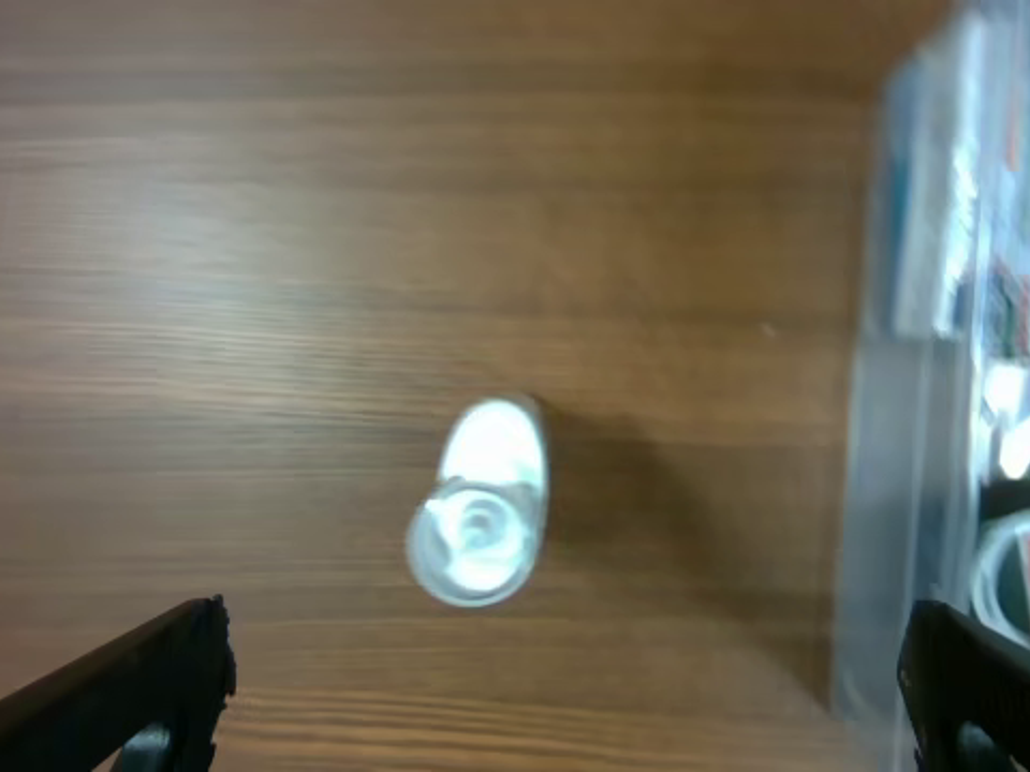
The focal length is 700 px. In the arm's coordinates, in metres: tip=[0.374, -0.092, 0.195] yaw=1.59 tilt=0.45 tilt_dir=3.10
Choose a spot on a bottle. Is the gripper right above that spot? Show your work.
Bottle: at (479, 509)
Where the gripper would land: (555, 462)
Offset right in the picture ~ -0.019 m
Offset up in the picture ~ 0.004 m
Picture right, in the arm's axes = (cos(yaw), sin(yaw)) = (cos(1.59), sin(1.59)) = (-0.019, 1.000)
Picture up, in the arm's axes = (-sin(yaw), cos(yaw)) = (-1.000, -0.019)
Move = offset right * picture right + offset up * picture up = -0.019 * (-0.019, 1.000) + 0.004 * (-1.000, -0.019) = (-0.004, -0.019) m
Target = tip + move = (0.374, -0.092) + (-0.004, -0.019) = (0.370, -0.111) m
Distance to move = sqrt((-0.004)**2 + (-0.019)**2) = 0.019 m
Lined up (within 0.02 m)? 0.019 < 0.02, so yes
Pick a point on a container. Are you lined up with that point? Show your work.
Container: at (889, 453)
Where the gripper would land: (555, 462)
Offset right in the picture ~ 0.147 m
Offset up in the picture ~ 0.004 m
Picture right, in the arm's axes = (cos(yaw), sin(yaw)) = (cos(1.59), sin(1.59)) = (-0.019, 1.000)
Picture up, in the arm's axes = (-sin(yaw), cos(yaw)) = (-1.000, -0.019)
Move = offset right * picture right + offset up * picture up = 0.147 * (-0.019, 1.000) + 0.004 * (-1.000, -0.019) = (-0.007, 0.147) m
Target = tip + move = (0.374, -0.092) + (-0.007, 0.147) = (0.367, 0.055) m
Distance to move = sqrt((-0.007)**2 + 0.147**2) = 0.147 m
Lined up (within 0.02 m)? 0.147 >= 0.02, so no
